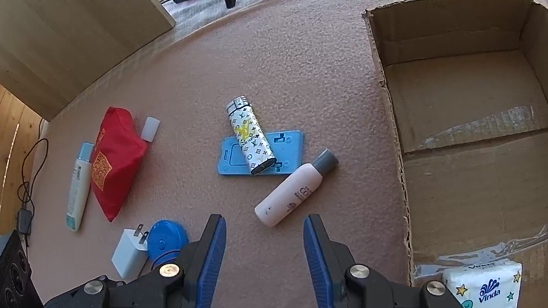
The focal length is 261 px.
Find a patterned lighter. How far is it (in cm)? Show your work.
Position in the image: (250, 139)
Edge pixels: (238, 140), (261, 129)
Size in pixels = sqrt((261 - 238)**2 + (140 - 129)**2) = 25 px
Physical size ~ 2.2 cm
Distance = focal length * physical size / size in pixels = 261 * 2.2 / 25 = 23.0 cm
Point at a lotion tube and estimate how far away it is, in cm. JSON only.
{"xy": [77, 185], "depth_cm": 32.4}
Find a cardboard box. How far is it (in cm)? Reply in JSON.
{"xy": [472, 132], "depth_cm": 14.6}
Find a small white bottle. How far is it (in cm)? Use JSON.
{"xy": [294, 193], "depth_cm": 18.4}
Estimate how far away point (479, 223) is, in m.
0.13
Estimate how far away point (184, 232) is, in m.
0.23
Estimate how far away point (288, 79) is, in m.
0.24
